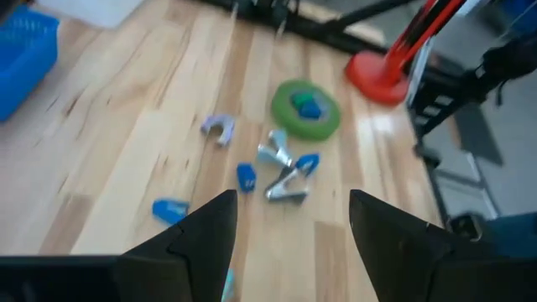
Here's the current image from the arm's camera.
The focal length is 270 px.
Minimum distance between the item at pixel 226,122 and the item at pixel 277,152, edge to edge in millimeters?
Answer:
41
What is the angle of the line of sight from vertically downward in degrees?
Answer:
39
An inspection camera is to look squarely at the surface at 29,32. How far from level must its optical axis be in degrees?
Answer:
10
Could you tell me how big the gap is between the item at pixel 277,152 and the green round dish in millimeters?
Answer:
10
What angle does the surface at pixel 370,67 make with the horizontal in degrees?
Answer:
2
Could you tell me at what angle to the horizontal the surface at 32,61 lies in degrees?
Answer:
80
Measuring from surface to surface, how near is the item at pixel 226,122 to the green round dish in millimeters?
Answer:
71
